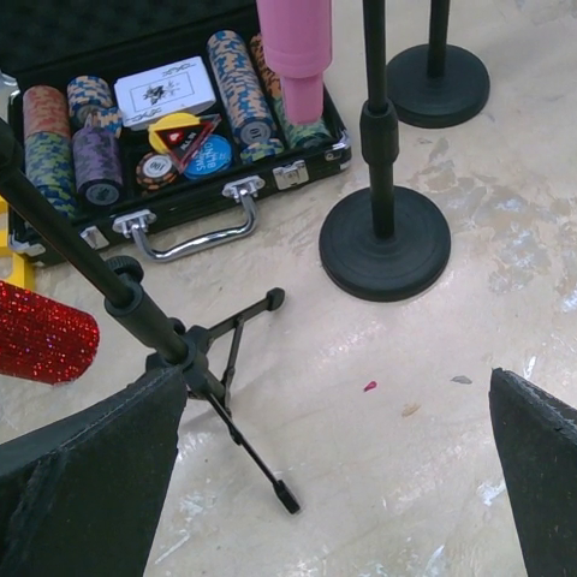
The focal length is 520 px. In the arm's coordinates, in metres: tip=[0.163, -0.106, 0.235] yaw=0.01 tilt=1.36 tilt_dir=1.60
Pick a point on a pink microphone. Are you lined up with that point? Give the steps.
Pink microphone: pixel (305, 41)
Going straight down, the gripper lands at: (380, 497)
Gap right in the picture ≈ -0.017 m
Gap up in the picture ≈ 0.155 m
Picture right, in the arm's axes = (cos(yaw), sin(yaw)) = (cos(0.01), sin(0.01)) = (1.000, 0.010)
Picture up, in the arm's axes = (-sin(yaw), cos(yaw)) = (-0.010, 1.000)
Move = gap right × picture right + gap up × picture up = -0.017 × (1.000, 0.010) + 0.155 × (-0.010, 1.000) = (-0.019, 0.155) m
Target = tip + move = (0.163, -0.106) + (-0.019, 0.155) = (0.144, 0.049) m
Length of the move = √((-0.019)² + 0.155²) = 0.156 m
Lined up (within 0.02 m)? 0.156 ≥ 0.02, so no
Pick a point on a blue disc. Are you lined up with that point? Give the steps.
Blue disc: pixel (213, 156)
Going straight down, the gripper lands at: (380, 497)
Gap right in the picture ≈ -0.147 m
Gap up in the picture ≈ 0.292 m
Picture right, in the arm's axes = (cos(yaw), sin(yaw)) = (cos(0.01), sin(0.01)) = (1.000, 0.010)
Picture up, in the arm's axes = (-sin(yaw), cos(yaw)) = (-0.010, 1.000)
Move = gap right × picture right + gap up × picture up = -0.147 × (1.000, 0.010) + 0.292 × (-0.010, 1.000) = (-0.150, 0.291) m
Target = tip + move = (0.163, -0.106) + (-0.150, 0.291) = (0.013, 0.185) m
Length of the move = √((-0.150)² + 0.291²) = 0.327 m
Lined up (within 0.02 m)? 0.327 ≥ 0.02, so no
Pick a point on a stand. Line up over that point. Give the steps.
Stand: pixel (440, 84)
Going straight down, the gripper lands at: (380, 497)
Gap right in the picture ≈ 0.068 m
Gap up in the picture ≈ 0.377 m
Picture right, in the arm's axes = (cos(yaw), sin(yaw)) = (cos(0.01), sin(0.01)) = (1.000, 0.010)
Picture up, in the arm's axes = (-sin(yaw), cos(yaw)) = (-0.010, 1.000)
Move = gap right × picture right + gap up × picture up = 0.068 × (1.000, 0.010) + 0.377 × (-0.010, 1.000) = (0.064, 0.378) m
Target = tip + move = (0.163, -0.106) + (0.064, 0.378) = (0.227, 0.272) m
Length of the move = √(0.064² + 0.378²) = 0.383 m
Already lined up (within 0.02 m)? 0.383 ≥ 0.02, so no
